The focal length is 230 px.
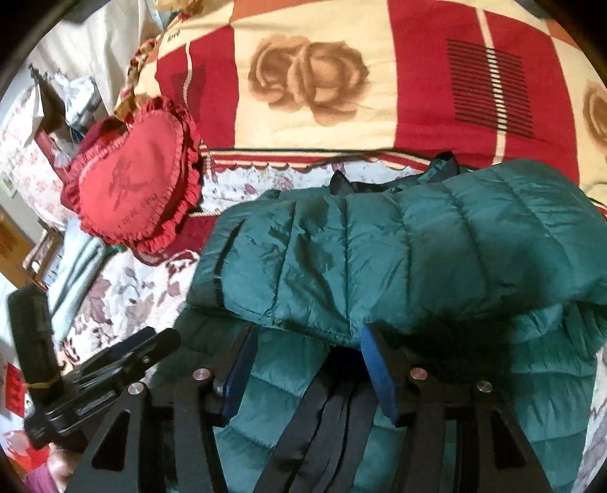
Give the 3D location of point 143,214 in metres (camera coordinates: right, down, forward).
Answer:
(-0.367, -0.124, 0.428)

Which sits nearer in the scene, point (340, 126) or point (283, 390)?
point (283, 390)

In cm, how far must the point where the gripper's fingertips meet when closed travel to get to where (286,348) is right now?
6.3

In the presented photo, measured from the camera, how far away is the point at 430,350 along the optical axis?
0.138 meters

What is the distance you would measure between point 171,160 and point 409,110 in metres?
0.465

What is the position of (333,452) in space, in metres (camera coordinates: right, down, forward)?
(0.019, 0.122, 0.119)

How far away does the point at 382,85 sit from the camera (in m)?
0.223

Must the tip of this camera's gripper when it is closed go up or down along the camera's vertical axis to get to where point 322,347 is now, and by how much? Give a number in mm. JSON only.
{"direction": "down", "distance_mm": 24}

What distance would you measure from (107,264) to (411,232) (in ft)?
2.135

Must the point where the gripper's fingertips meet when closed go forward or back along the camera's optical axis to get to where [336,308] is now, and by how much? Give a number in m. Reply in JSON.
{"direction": "forward", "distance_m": 0.023}

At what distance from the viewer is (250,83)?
29.9cm

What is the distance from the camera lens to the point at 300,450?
0.126 metres

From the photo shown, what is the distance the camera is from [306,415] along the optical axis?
138 mm

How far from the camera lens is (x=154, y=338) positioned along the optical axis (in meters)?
0.148

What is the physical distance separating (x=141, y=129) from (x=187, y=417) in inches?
24.46

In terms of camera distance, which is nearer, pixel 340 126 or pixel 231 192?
pixel 340 126

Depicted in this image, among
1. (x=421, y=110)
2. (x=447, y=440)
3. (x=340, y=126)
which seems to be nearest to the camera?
(x=447, y=440)

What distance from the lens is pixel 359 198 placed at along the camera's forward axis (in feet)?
0.681

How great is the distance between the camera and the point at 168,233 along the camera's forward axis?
1.575 feet

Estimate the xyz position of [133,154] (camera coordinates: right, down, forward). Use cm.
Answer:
(-40.3, -26.7, 39.0)

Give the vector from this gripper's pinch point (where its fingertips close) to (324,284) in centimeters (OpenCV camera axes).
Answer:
(1.2, -2.5, 3.1)

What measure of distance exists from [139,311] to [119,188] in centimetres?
29.2

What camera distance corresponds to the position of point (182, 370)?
0.675 feet

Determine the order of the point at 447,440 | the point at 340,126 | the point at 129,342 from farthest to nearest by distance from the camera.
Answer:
the point at 340,126 > the point at 129,342 > the point at 447,440

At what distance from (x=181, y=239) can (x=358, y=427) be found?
498 mm

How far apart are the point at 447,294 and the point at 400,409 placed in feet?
0.288
